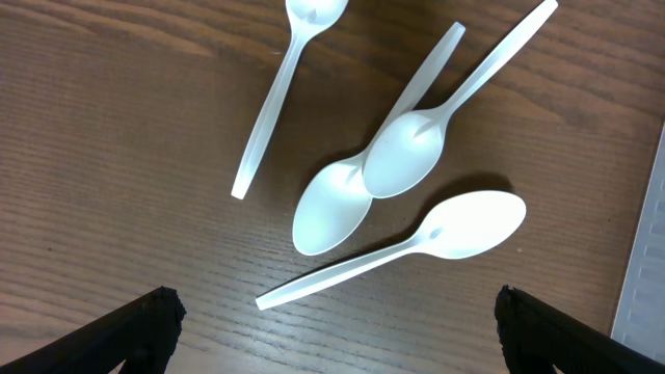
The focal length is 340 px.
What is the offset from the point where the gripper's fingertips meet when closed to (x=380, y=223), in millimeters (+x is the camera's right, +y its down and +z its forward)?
(29, -12, 112)

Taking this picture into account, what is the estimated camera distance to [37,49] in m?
0.203

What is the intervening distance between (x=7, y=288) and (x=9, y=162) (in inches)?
3.02

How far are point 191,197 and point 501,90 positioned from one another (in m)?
0.202

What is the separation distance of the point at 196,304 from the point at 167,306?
13.1 centimetres

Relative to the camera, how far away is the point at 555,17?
20.8 centimetres

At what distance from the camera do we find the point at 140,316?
7.7 centimetres

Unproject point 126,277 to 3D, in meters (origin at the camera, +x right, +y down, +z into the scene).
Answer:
(-0.128, 0.055, 0.205)

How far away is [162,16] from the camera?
204mm

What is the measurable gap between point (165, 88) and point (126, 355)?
0.173 meters

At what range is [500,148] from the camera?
20.8cm

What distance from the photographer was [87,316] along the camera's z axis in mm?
205

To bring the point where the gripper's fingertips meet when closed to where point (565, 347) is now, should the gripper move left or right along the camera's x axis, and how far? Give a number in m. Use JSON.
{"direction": "right", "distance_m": 0.048}

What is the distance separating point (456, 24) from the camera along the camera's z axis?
0.206m

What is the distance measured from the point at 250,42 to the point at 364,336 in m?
0.194

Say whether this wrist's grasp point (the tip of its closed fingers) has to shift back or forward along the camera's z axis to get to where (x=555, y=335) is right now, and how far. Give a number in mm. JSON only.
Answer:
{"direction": "back", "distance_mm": 25}

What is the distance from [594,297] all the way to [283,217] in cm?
20.3

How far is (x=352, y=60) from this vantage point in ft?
0.676

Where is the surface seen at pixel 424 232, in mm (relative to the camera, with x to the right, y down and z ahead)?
(53, 26, 200)

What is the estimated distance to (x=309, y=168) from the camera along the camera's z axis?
0.678 ft

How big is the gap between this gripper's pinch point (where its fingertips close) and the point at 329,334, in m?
0.127

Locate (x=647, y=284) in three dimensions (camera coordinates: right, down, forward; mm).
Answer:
(196, 60, 210)
